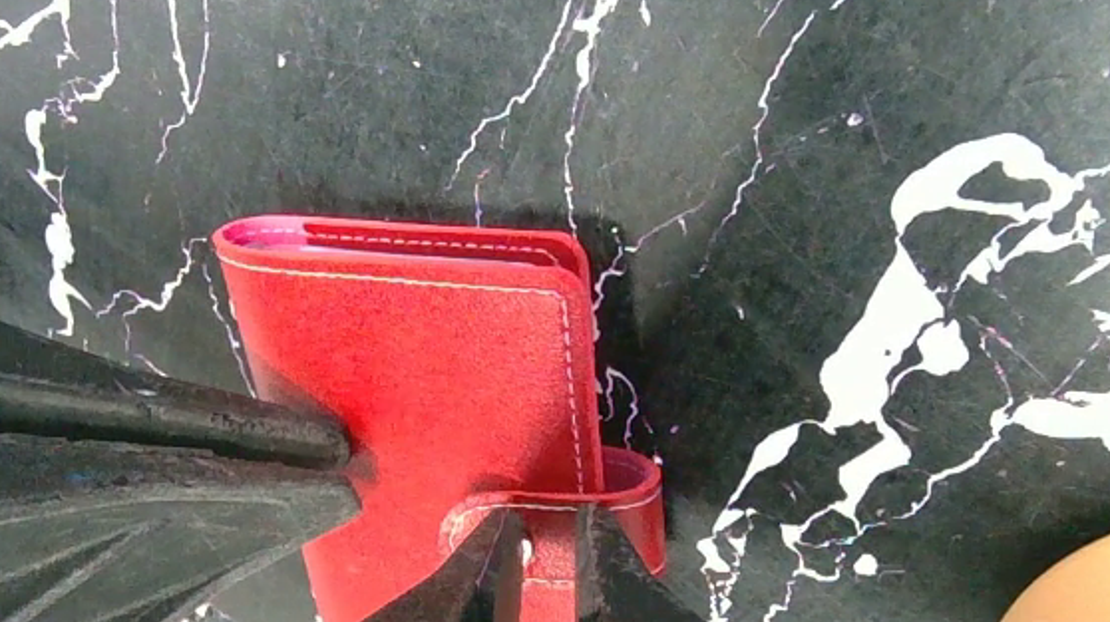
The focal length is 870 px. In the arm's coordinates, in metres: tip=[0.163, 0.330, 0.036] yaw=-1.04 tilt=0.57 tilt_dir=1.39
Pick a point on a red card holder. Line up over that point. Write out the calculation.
Red card holder: at (414, 324)
Spot straight below the gripper: (555, 512)
Offset right in the image ≈ -0.025 m
Offset up in the image ≈ 0.032 m
Image right, in the arm's axes = (cos(yaw), sin(yaw)) = (cos(-1.04), sin(-1.04)) = (0.506, -0.862)
Image up, in the arm's axes = (-sin(yaw), cos(yaw)) = (0.862, 0.506)
Move = offset right * image right + offset up * image up = -0.025 * (0.506, -0.862) + 0.032 * (0.862, 0.506) = (0.015, 0.038) m
Goal = tip + move = (0.163, 0.330) + (0.015, 0.038) = (0.178, 0.368) m
Length of the move = sqrt(0.015^2 + 0.038^2) = 0.041 m
Lined up already (within 0.02 m)? 0.041 >= 0.02, so no
